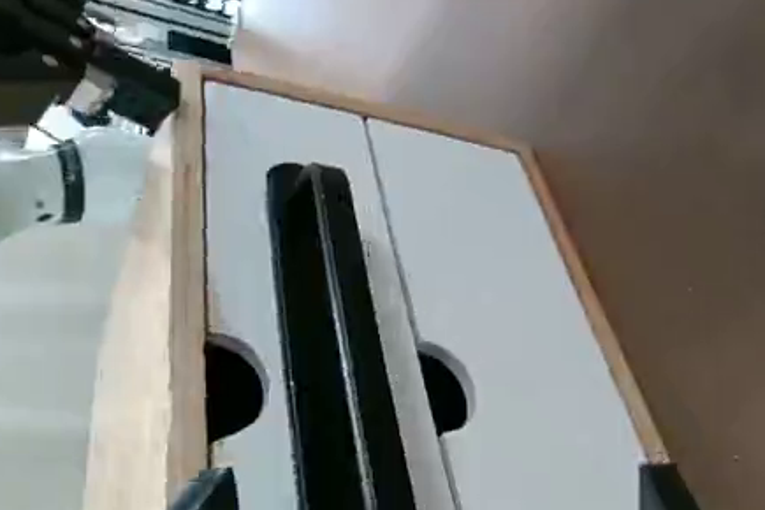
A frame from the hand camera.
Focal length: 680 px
The gripper must shift which way to line up with the black handle near (352, 475), left or right?
Answer: Left
The gripper must shift which way to line up with the drawer near (259, 131), left or right?
Answer: Left
How far must the jaws travel forward to reach the level of the drawer near (259, 131)?
Answer: 6.5 inches
How far should I advance the hand so its fingertips are level with the black handle near (352, 475)?
Answer: 1.7 inches
What is the up/down distance the TCP must travel in the tool frame to align with the drawer near (259, 131)?
Answer: Up 3.2 inches
